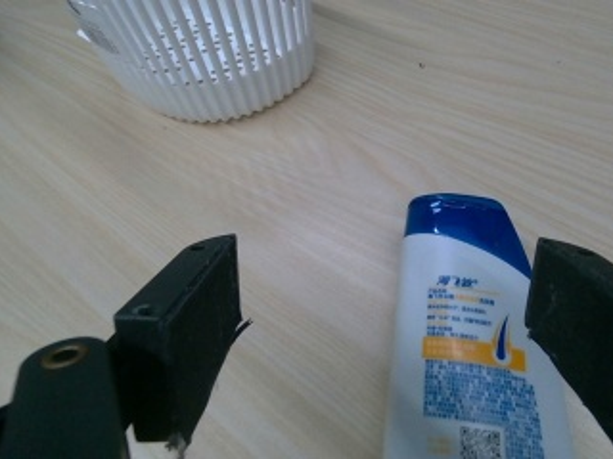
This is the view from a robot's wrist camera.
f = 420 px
[request] Camera distance of the surface at (430, 377)? A rough figure will do.
[reply] 132mm, roughly.
[request] Judge whether the blue cap at (460, 217) lies more than 350mm away from the camera.
[reply] no
[request] From where the camera sits, does the surface at (89, 44) lie nearer than the surface at (297, 295)?
[reply] no
[request] Which one's further back, the surface at (158, 431) or the surface at (391, 259)?
[reply] The surface at (391, 259) is further.
[request] How far into the scene is the surface at (363, 284), counting from the camera? A rough figure will do.
[reply] Maybe 192mm.
[request] Please tell me the depth of the surface at (594, 184) as seen from the camera. A rough figure will do.
[reply] Around 201mm.
[request] What's the spatial distance between the surface at (363, 284) and the blue cap at (460, 217)? A rough figure will do.
[reply] Somewhere around 55mm.
